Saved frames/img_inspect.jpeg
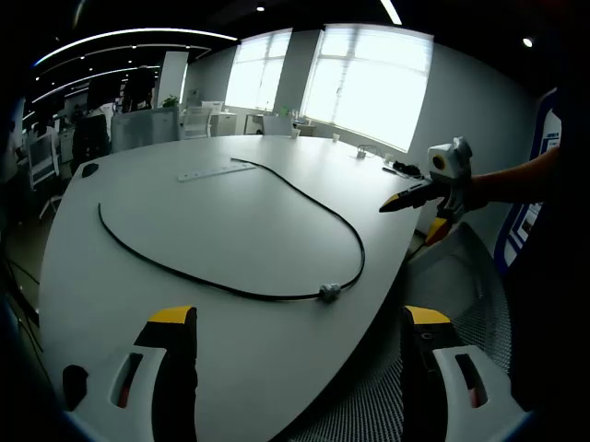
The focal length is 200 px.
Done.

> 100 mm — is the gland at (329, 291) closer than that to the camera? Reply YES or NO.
NO.
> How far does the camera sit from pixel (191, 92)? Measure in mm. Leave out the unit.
4649
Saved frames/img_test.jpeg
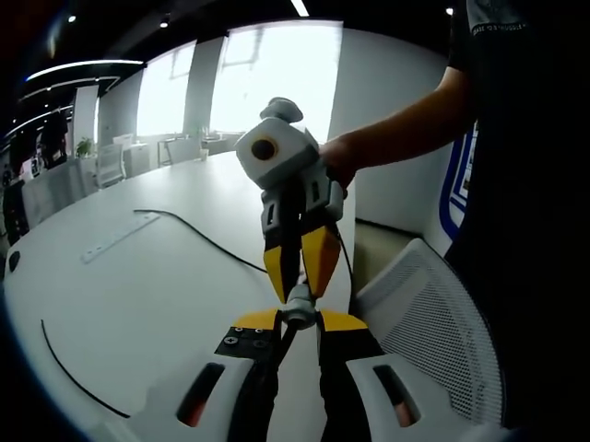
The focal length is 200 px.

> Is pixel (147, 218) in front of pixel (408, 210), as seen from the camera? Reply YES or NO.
YES.
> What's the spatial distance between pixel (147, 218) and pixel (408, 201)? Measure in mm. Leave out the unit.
2452
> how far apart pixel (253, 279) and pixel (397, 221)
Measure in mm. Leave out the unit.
2347
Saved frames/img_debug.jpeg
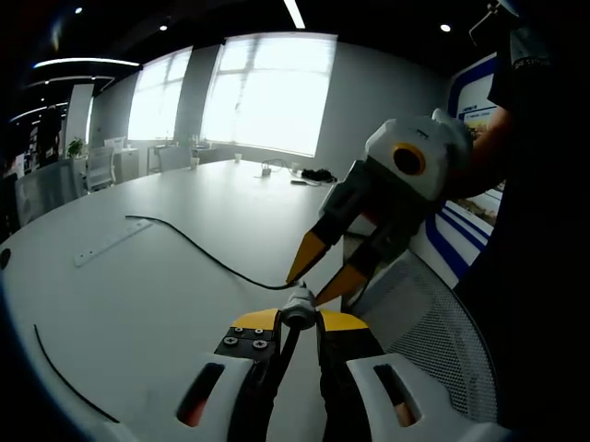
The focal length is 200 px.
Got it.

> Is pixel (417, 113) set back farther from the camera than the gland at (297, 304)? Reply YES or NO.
YES.
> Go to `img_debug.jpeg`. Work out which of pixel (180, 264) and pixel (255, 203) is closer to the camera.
pixel (180, 264)
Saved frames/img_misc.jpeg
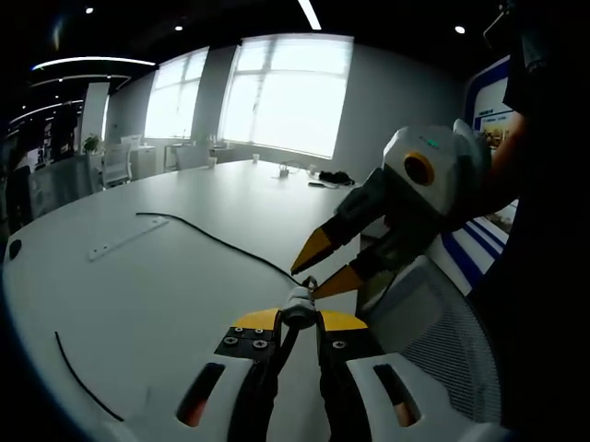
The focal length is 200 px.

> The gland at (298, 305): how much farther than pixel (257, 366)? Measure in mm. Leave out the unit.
48
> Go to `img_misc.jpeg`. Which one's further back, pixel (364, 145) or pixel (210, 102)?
pixel (210, 102)
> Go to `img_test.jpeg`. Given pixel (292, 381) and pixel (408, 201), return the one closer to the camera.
pixel (292, 381)
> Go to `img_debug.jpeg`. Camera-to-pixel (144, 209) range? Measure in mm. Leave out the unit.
554
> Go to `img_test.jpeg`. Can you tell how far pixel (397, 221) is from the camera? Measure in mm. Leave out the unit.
2271
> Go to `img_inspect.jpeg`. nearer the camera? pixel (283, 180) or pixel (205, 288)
pixel (205, 288)
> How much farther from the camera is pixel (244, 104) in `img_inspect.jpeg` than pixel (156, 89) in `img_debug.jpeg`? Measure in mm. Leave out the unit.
1269
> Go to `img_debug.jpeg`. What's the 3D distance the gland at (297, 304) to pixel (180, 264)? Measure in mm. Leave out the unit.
370
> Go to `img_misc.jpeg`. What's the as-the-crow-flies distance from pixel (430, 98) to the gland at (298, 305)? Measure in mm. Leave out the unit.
2571
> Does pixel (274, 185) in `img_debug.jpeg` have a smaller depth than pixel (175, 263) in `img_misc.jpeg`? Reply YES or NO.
NO.
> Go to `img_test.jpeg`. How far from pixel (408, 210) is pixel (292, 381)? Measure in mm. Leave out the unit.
2428
